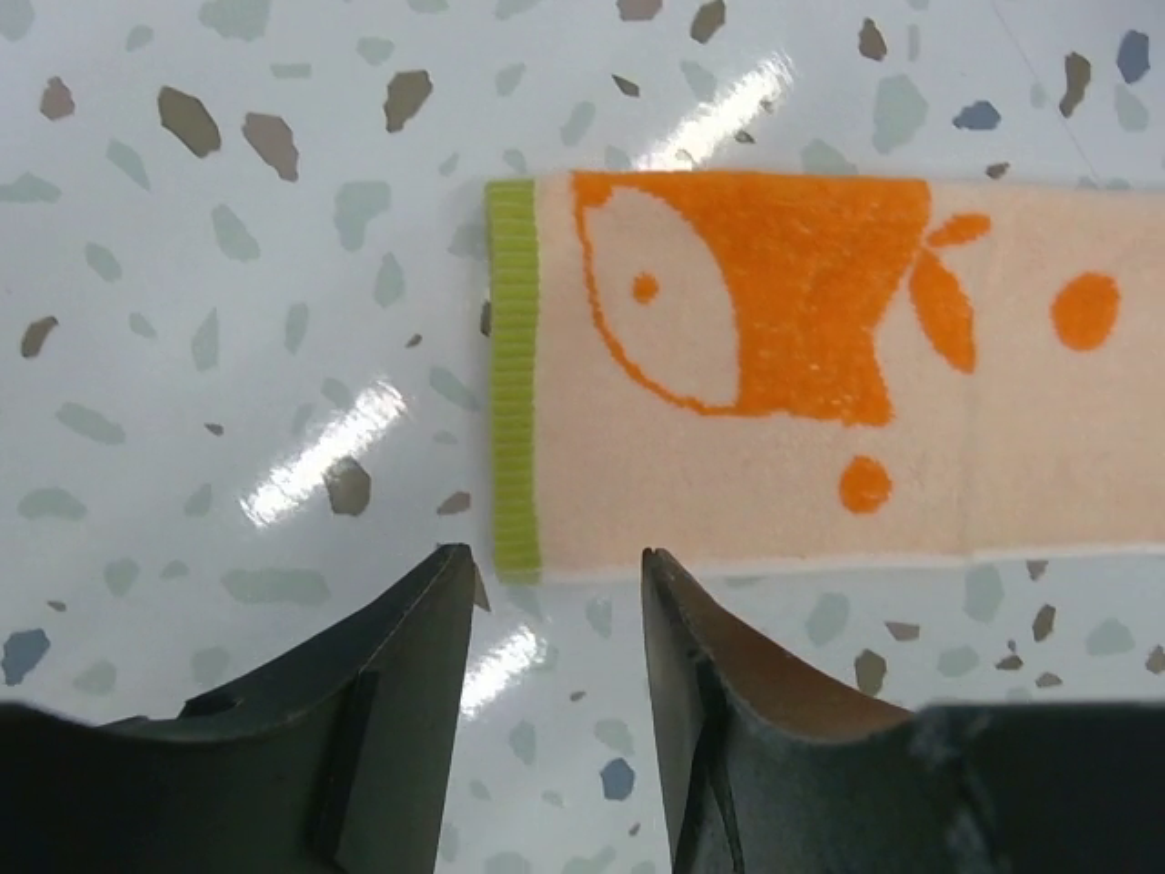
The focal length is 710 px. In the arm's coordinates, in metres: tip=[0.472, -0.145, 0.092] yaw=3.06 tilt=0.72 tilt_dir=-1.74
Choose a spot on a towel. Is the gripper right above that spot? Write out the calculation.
Towel: pixel (758, 368)
Spot straight below the gripper: (544, 490)
Gap right in the image ≈ 0.068 m
Gap up in the image ≈ 0.039 m
Image right, in the arm's axes = (cos(yaw), sin(yaw)) = (cos(3.06), sin(3.06)) = (-0.997, 0.082)
Image up, in the arm's axes = (-sin(yaw), cos(yaw)) = (-0.082, -0.997)
Move = gap right × image right + gap up × image up = 0.068 × (-0.997, 0.082) + 0.039 × (-0.082, -0.997) = (-0.071, -0.033) m
Target = tip + move = (0.472, -0.145) + (-0.071, -0.033) = (0.401, -0.178) m
Distance to move = √((-0.071)² + (-0.033)²) = 0.078 m
Lined up (within 0.02 m)? 0.078 ≥ 0.02, so no
